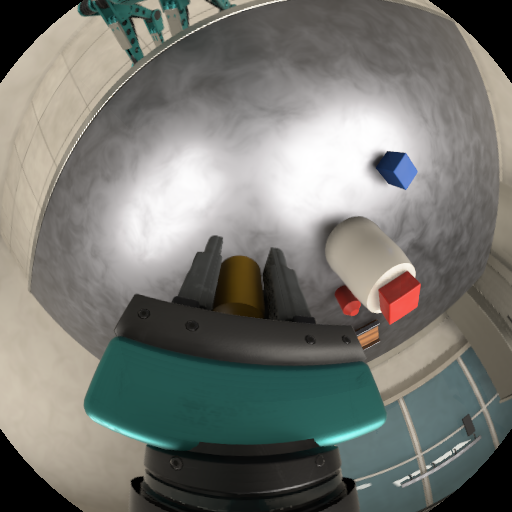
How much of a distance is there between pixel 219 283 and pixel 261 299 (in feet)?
0.10

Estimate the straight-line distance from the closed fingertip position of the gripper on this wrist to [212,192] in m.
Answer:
0.15

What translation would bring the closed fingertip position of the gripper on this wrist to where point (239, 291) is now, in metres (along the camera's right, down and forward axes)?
(0.000, 0.022, -0.039)

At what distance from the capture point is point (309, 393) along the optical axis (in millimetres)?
43

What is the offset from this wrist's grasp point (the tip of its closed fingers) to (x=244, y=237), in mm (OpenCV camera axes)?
(-8, -30, 143)

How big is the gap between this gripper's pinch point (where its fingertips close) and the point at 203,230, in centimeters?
15.8

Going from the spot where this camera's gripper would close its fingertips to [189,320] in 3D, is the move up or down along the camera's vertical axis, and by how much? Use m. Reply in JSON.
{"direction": "down", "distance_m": 0.022}

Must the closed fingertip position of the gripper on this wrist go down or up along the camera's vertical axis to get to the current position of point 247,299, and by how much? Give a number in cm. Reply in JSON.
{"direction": "down", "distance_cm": 2.6}

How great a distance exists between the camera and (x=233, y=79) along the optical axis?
0.563 feet

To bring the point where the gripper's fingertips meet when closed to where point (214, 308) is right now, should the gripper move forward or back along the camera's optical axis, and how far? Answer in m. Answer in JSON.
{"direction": "back", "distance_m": 0.045}

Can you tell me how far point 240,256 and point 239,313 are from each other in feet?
0.18

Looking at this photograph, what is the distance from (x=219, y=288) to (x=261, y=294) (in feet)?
0.10

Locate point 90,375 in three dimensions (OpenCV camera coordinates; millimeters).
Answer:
(-2912, 2103, 1839)

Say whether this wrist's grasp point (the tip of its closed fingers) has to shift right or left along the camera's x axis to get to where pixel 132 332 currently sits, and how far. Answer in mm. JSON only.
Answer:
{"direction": "left", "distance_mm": 29}

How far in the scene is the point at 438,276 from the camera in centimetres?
37.4

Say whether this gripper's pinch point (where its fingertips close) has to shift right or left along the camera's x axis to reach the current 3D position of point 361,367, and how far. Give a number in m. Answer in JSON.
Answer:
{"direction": "right", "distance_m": 0.050}

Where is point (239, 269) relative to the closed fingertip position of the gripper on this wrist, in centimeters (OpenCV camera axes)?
(-0.2, 0.9, -1.8)

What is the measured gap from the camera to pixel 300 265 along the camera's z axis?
1.073 ft

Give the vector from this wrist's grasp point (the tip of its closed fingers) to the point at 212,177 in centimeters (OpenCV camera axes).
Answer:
(-5.2, -11.3, 9.2)

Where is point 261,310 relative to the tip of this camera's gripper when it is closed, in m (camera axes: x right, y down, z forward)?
(0.014, 0.033, -0.041)
